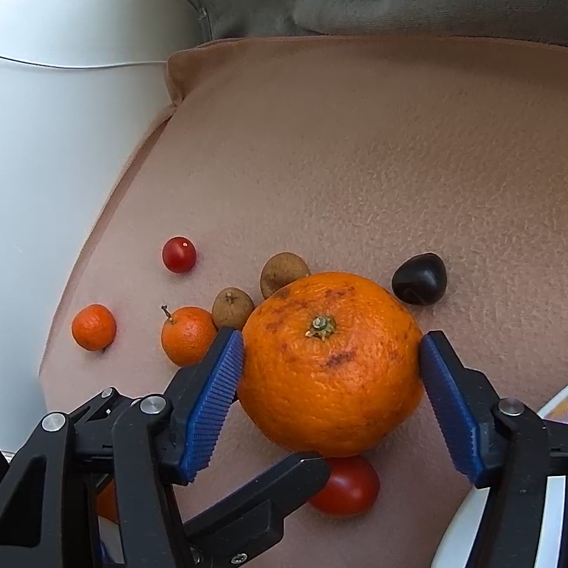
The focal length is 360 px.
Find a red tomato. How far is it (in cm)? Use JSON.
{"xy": [179, 254], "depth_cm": 22.7}
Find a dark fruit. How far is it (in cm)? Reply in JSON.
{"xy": [419, 283], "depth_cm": 14.6}
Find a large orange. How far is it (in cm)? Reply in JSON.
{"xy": [329, 376], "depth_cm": 10.6}
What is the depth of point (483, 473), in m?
0.059
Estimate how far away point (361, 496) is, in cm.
11.4
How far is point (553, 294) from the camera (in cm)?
13.1
